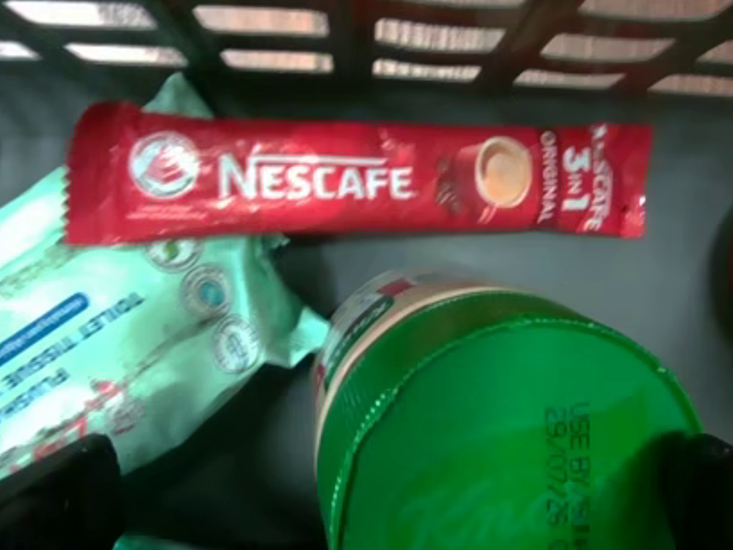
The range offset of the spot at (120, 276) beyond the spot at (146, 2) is 3.9 cm.
